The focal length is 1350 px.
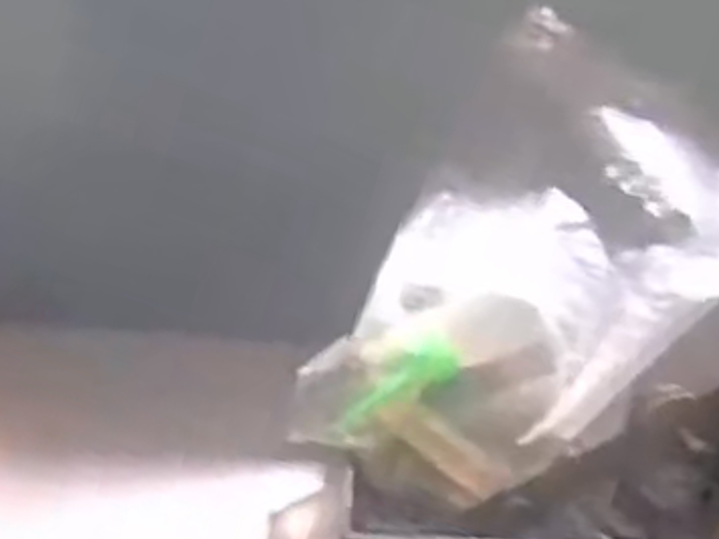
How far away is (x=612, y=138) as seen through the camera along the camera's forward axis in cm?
66.8

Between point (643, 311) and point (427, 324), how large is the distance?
0.331ft

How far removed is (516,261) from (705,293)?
0.090m

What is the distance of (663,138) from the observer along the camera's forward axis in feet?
2.188

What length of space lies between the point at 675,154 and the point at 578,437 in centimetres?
15.2

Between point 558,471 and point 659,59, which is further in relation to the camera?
point 659,59

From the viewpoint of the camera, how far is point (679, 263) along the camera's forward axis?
636mm

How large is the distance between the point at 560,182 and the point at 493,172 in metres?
0.034

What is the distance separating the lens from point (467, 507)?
1.978 ft

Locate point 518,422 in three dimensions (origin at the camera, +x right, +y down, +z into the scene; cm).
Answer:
(7.2, 7.0, 61.4)

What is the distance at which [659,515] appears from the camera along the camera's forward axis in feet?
2.083

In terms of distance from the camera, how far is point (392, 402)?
630mm

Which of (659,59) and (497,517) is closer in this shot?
(497,517)

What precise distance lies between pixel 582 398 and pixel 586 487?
0.136 feet

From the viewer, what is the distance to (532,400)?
0.615m

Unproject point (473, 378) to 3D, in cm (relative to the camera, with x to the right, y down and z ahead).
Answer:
(5.3, 5.1, 62.5)

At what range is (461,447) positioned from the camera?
0.618 metres

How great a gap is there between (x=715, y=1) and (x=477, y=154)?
19.5 cm

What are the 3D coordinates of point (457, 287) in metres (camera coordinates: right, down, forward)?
(0.046, 0.009, 0.636)

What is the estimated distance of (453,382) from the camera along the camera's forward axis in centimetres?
62.8
